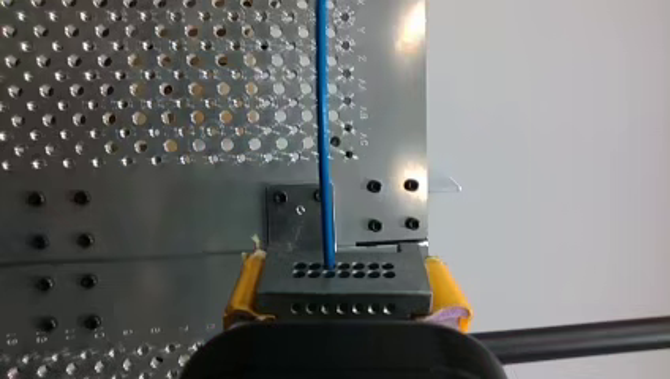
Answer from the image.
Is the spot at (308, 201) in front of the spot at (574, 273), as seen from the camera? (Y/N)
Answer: Y
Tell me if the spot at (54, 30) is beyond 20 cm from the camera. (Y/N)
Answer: Y
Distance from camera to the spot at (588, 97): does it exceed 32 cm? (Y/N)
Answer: Y
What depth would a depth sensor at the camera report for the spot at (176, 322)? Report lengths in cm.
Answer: The depth of the spot at (176, 322) is 35.6 cm.
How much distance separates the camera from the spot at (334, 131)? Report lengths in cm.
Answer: The camera sees the spot at (334, 131) at a depth of 35.9 cm.
